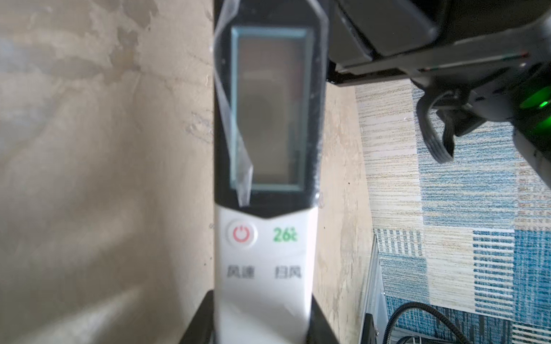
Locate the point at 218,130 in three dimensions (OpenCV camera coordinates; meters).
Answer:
(-0.015, -0.010, 0.060)

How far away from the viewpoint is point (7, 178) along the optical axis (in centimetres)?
5.6

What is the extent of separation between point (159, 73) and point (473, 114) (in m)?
0.181

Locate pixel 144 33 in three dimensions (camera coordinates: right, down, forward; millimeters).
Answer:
(-53, -52, 92)

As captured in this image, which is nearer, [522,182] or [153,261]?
[153,261]

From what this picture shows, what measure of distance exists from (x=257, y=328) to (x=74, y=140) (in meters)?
0.076

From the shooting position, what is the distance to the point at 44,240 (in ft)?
0.205

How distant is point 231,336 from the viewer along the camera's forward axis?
0.231 feet

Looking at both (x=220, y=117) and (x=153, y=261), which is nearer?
(x=220, y=117)

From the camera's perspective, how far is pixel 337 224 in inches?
12.74

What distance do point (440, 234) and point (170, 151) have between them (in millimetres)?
630

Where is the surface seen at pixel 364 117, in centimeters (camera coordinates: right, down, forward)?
(19.2, -11.3, 53.9)

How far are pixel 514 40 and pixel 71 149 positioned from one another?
13.3cm

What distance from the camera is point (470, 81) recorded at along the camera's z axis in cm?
12.3

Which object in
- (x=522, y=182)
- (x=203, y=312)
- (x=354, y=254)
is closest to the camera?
(x=203, y=312)

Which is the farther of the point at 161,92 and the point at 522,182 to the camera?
the point at 522,182

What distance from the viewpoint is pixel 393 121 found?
523 millimetres

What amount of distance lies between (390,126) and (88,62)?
548 millimetres

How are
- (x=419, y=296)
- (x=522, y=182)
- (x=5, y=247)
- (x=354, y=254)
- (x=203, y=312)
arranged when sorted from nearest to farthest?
(x=5, y=247)
(x=203, y=312)
(x=354, y=254)
(x=522, y=182)
(x=419, y=296)

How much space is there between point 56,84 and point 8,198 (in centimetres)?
3.2

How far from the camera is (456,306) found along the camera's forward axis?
60.9 cm

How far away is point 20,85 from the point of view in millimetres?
59

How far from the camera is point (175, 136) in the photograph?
103mm
